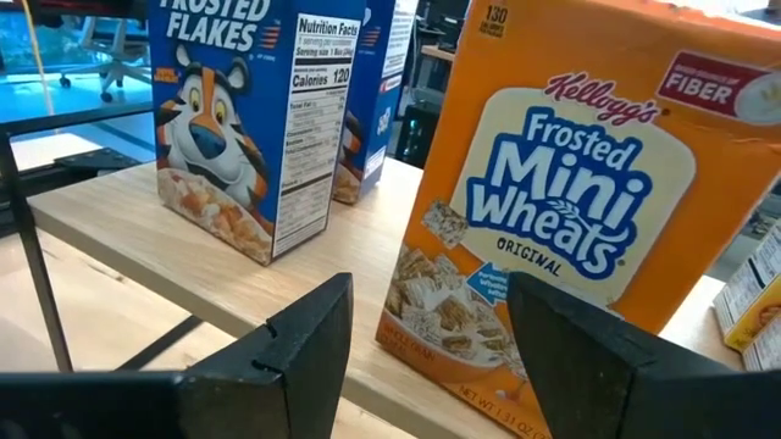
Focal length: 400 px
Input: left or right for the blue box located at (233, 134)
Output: Left
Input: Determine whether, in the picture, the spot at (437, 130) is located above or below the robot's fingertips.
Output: Above
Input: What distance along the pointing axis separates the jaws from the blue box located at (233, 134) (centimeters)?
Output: Approximately 5.7 cm
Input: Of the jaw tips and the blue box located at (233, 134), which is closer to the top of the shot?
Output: The blue box located at (233, 134)
